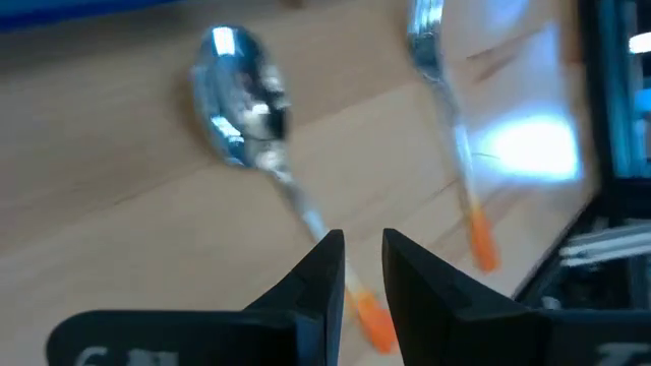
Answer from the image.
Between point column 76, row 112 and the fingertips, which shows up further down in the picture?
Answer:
the fingertips
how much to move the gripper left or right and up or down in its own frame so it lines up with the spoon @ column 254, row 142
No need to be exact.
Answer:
4 centimeters to the left; 3 centimeters up
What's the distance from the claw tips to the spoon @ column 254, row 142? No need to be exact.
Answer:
6 centimeters
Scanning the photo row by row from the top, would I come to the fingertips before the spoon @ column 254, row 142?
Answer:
no
